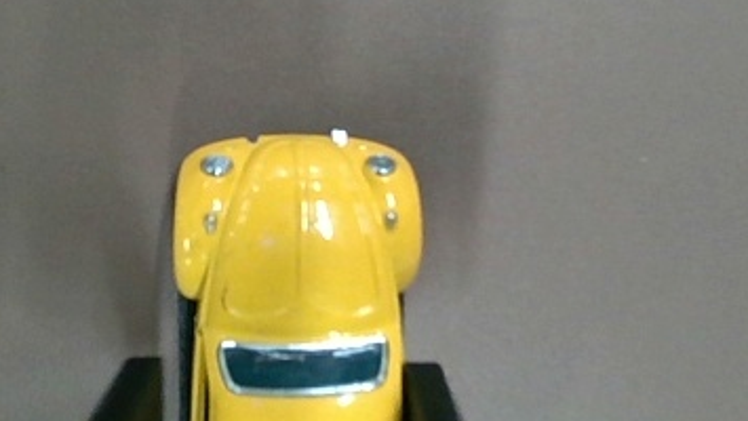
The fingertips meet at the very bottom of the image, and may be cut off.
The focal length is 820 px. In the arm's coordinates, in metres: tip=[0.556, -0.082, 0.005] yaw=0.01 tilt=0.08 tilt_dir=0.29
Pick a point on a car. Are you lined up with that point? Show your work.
Car: pixel (293, 318)
Spot straight below the gripper: (286, 405)
Offset right in the image ~ 0.001 m
Offset up in the image ~ 0.028 m
Image right, in the arm's axes = (cos(yaw), sin(yaw)) = (cos(0.01), sin(0.01)) = (1.000, 0.010)
Image up, in the arm's axes = (-sin(yaw), cos(yaw)) = (-0.010, 1.000)
Move = offset right * image right + offset up * image up = 0.001 * (1.000, 0.010) + 0.028 * (-0.010, 1.000) = (0.001, 0.028) m
Target = tip + move = (0.556, -0.082) + (0.001, 0.028) = (0.557, -0.054) m
Length of the move = sqrt(0.001**2 + 0.028**2) = 0.028 m
Lined up (within 0.02 m)? 0.028 >= 0.02, so no
